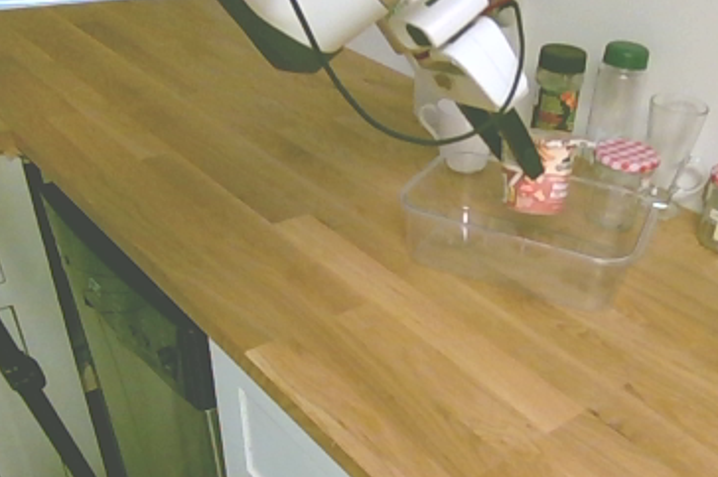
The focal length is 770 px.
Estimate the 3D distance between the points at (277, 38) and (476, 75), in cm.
17.2
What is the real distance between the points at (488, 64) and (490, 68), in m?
0.004
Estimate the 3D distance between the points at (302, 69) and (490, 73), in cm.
16.1
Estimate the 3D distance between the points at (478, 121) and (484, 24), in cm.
15.6
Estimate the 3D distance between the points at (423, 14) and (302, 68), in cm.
11.8
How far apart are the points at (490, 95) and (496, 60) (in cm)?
3.0
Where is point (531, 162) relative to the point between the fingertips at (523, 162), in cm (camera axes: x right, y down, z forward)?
0.6, 0.8, -3.5
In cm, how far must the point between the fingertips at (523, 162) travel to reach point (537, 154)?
3.8
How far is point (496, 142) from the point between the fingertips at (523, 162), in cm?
3.8
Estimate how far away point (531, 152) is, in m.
0.79
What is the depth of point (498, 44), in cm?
67.2
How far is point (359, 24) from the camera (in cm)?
62.6
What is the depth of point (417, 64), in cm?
81.7
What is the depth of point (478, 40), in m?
0.67
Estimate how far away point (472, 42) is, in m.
0.67
